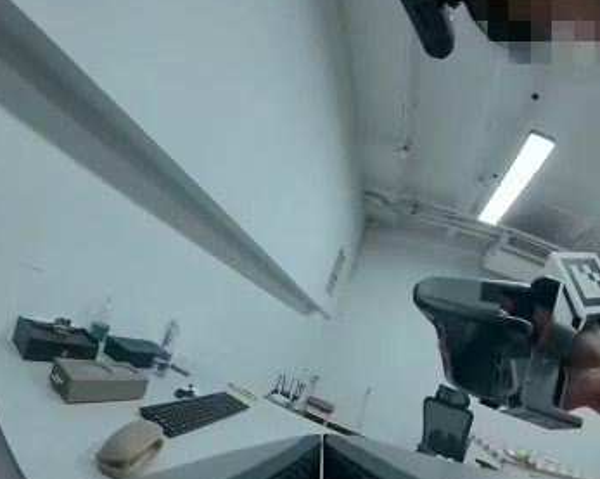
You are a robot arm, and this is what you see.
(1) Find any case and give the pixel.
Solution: (128, 450)
